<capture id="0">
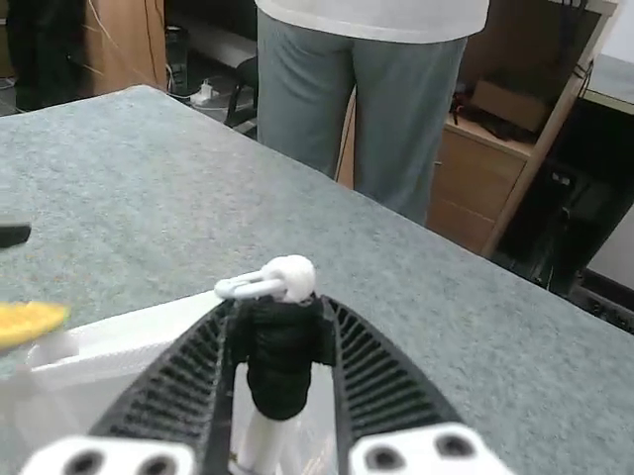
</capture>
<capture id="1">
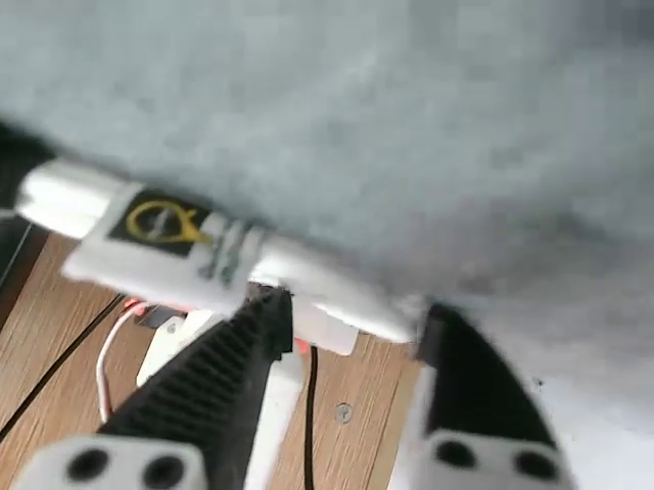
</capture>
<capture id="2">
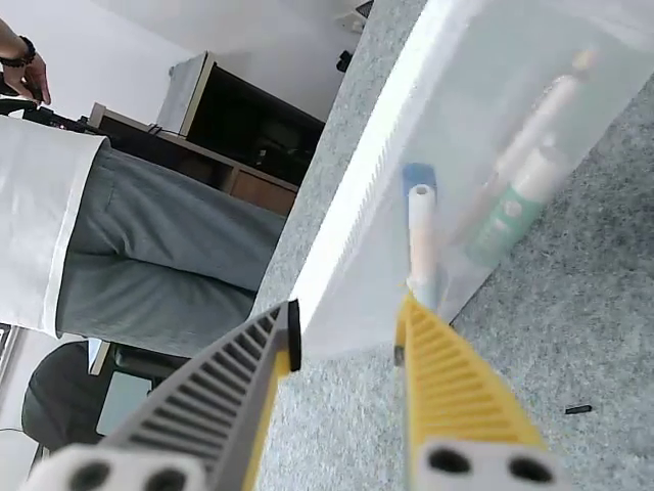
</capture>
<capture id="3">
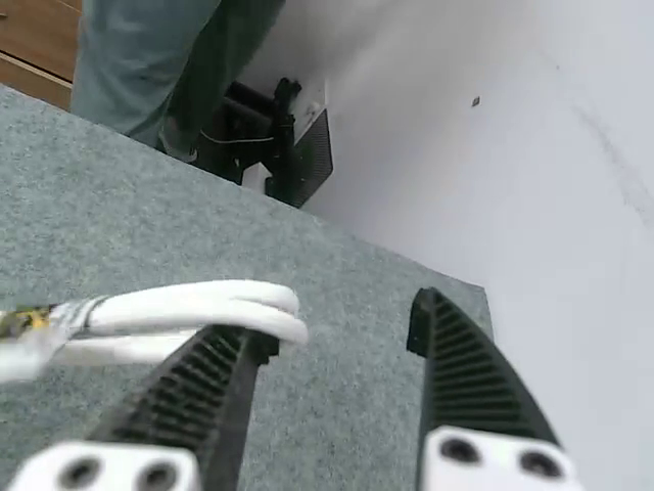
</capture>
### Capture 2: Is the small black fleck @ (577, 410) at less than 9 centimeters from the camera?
nope

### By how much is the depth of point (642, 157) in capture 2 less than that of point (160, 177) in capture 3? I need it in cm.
21.2 centimeters

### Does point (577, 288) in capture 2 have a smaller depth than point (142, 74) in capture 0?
yep

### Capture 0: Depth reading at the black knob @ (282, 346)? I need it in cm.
12.1 centimeters

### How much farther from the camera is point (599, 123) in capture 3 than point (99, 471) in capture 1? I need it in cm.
51.3 centimeters

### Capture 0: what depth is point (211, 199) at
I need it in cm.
49.8 centimeters

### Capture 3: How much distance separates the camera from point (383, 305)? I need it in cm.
50.8 centimeters

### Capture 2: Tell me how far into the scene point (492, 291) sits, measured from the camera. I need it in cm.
28.8 centimeters

